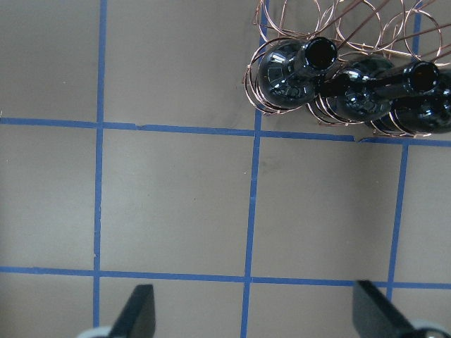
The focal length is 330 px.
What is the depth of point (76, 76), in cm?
49.3
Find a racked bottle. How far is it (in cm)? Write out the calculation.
Location: (285, 88)
Opposite edges: (266, 53), (318, 82)
Span in pixels = √((318 - 266)² + (82 - 53)²) = 60 px
Physical span ≈ 6.3 cm
Distance = focal length · physical span / span in pixels = 330 · 6.3 / 60 = 34.6 cm
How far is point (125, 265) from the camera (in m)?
0.526
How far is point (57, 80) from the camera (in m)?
0.493
